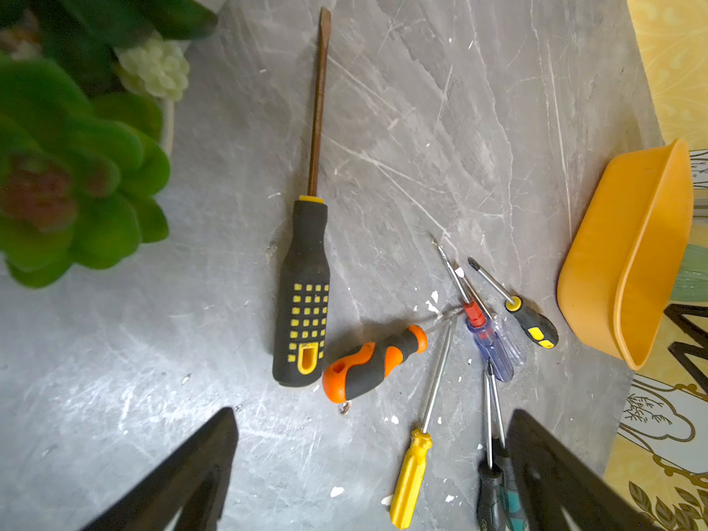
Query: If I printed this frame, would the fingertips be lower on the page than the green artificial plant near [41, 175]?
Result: yes
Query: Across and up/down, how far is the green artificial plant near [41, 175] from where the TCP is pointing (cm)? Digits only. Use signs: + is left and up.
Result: 7.7, 7.3
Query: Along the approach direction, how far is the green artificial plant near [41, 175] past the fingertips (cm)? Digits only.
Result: 0.8
